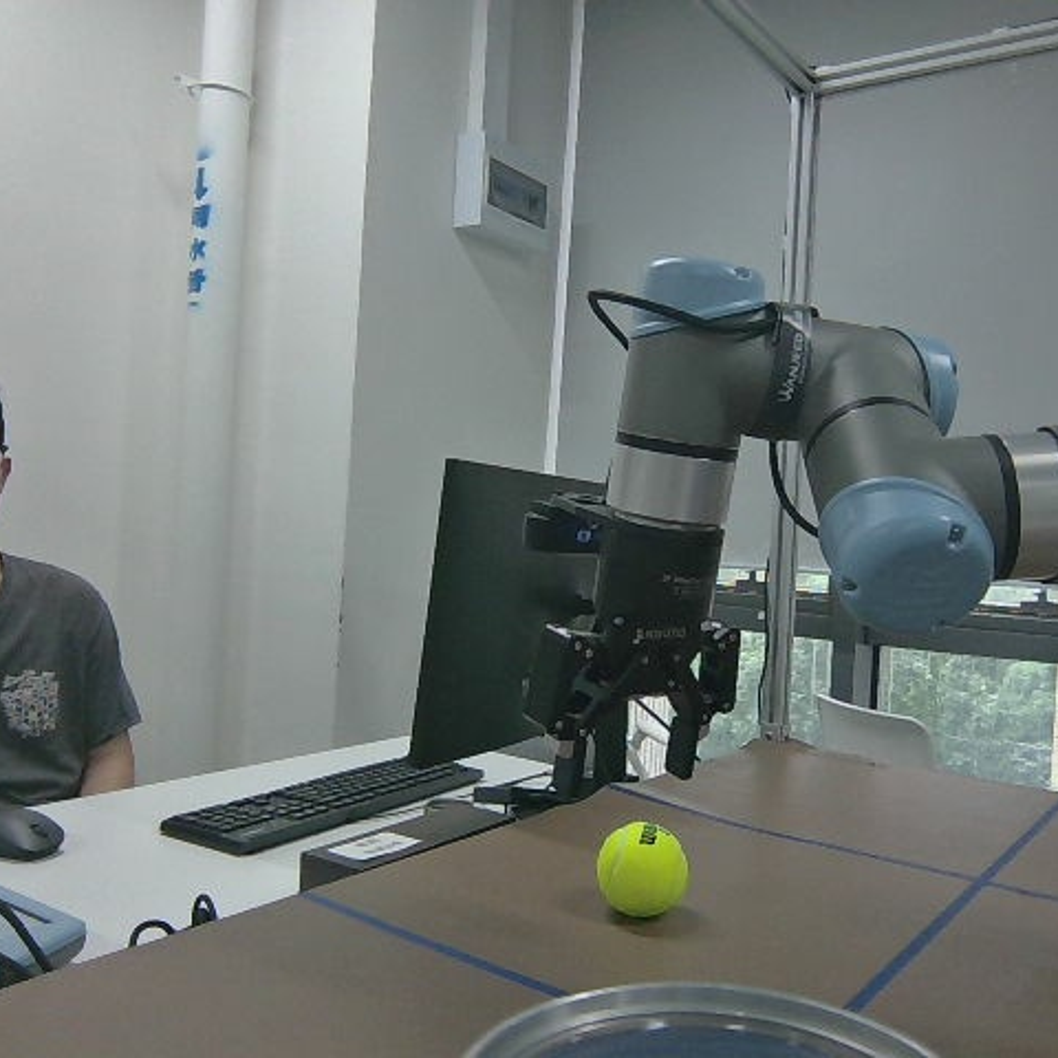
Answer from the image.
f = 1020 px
Query: Is the tennis ball more than 1 inch wide, edge to edge? Reply YES or NO.
Result: YES.
Query: Tell me the distance from the viewpoint to the tennis ball. Spell it out.
Result: Twenty-nine inches.
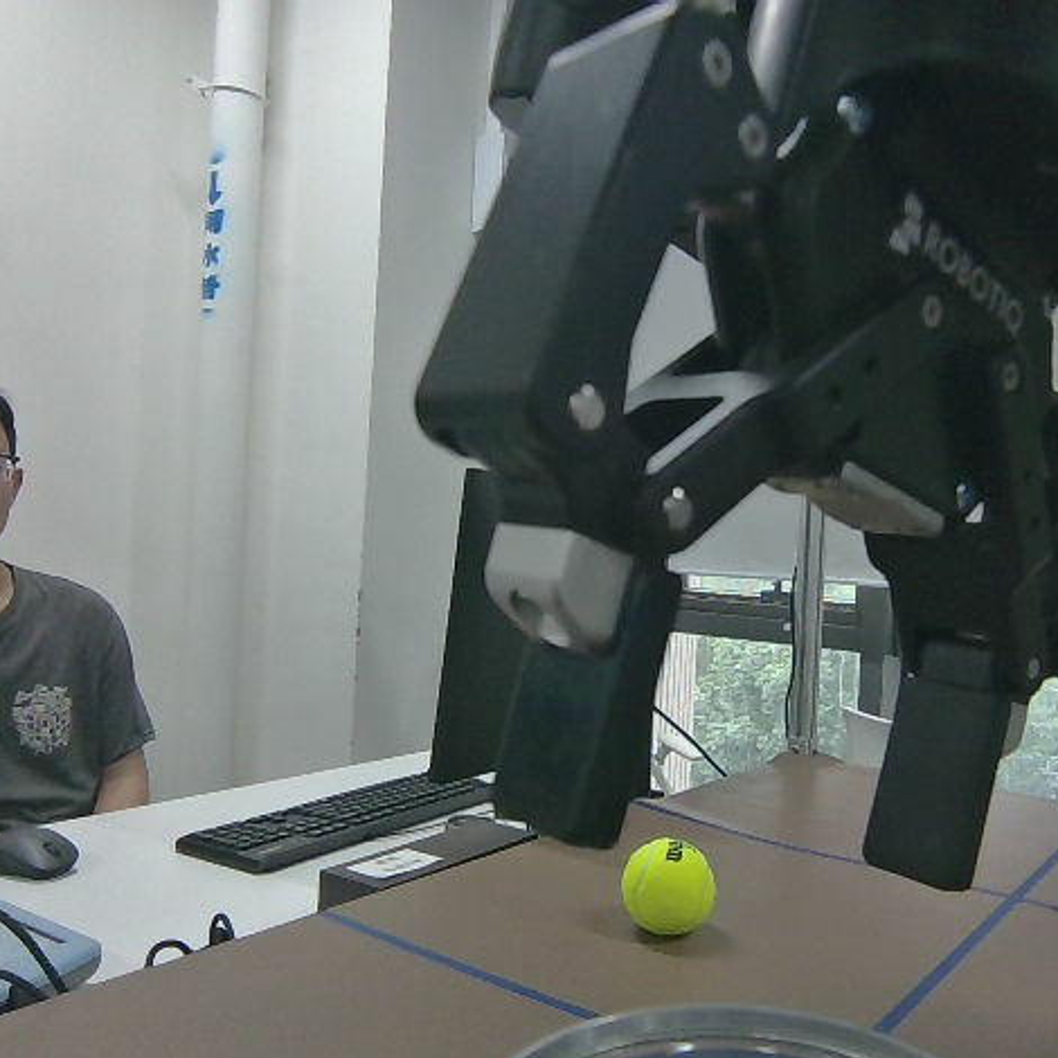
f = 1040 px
Query: Tell me the distance from the viewpoint to the tennis ball. Spell it out.
Result: Twenty-nine inches.
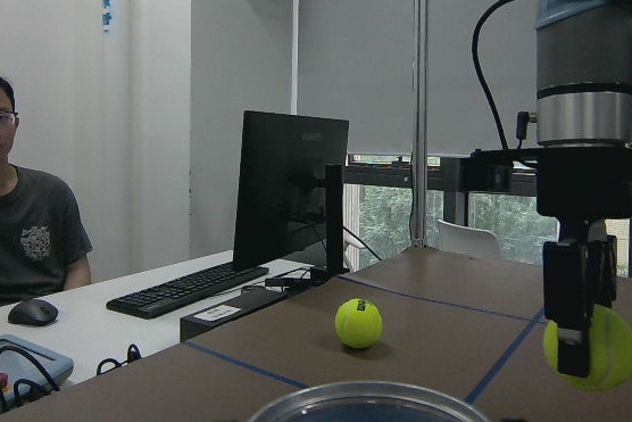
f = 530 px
Query: Tell me the distance from the viewpoint to the tennis ball at [359, 325]. Spell it out.
Result: Twenty-nine inches.
